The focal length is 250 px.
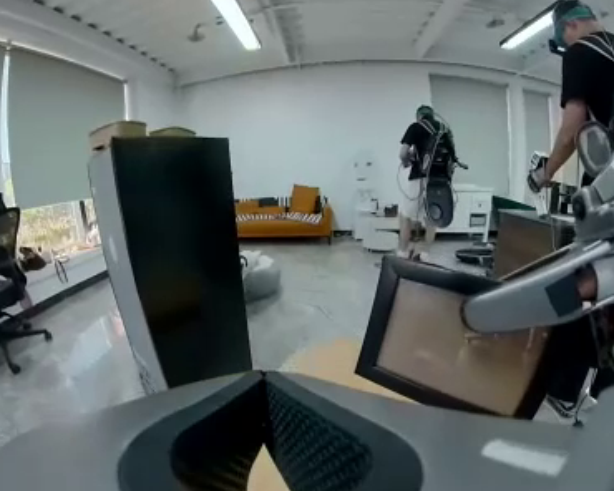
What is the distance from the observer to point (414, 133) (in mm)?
2241

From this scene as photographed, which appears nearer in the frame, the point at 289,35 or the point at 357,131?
the point at 289,35

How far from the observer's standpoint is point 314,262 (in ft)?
9.016

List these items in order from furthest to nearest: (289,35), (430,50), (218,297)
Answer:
1. (430,50)
2. (289,35)
3. (218,297)

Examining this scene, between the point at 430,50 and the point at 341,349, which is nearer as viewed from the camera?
the point at 341,349

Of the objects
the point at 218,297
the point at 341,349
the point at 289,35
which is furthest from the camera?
the point at 289,35

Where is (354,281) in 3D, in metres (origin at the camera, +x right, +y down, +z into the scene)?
(0.433, 0.320, 2.275)

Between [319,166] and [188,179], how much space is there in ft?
10.687

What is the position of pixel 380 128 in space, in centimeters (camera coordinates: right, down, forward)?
(111.1, -169.6, 350.9)

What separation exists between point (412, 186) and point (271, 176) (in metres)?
2.106

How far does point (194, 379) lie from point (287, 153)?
345.8 cm

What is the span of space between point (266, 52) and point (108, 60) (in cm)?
207.5

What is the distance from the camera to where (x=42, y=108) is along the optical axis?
1.396m

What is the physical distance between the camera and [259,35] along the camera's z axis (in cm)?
253.5

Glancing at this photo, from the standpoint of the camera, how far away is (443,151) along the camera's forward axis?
217.2cm

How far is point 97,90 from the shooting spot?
2.014 meters

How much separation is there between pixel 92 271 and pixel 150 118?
224.2 cm

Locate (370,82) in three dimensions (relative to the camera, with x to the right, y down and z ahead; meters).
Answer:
(1.000, -2.371, 3.343)

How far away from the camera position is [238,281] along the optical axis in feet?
2.680

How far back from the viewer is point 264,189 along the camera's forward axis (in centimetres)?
378.7

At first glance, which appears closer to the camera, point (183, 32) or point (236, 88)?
point (183, 32)

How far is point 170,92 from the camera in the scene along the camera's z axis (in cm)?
319.8

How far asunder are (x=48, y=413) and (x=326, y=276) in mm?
2265
